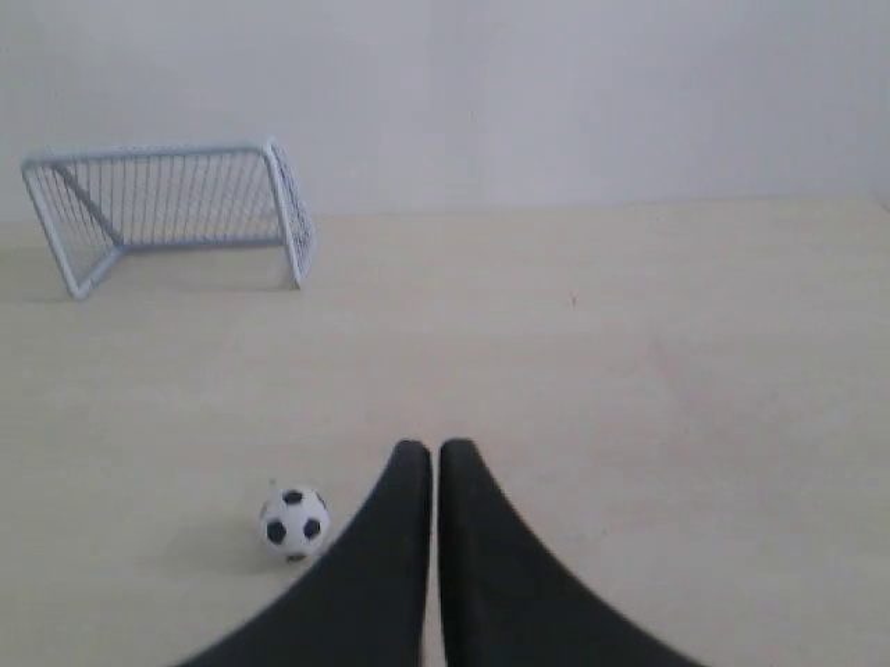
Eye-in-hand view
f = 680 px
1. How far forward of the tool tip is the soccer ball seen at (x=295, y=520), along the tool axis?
~186 millimetres
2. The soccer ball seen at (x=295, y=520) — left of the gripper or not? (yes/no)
yes
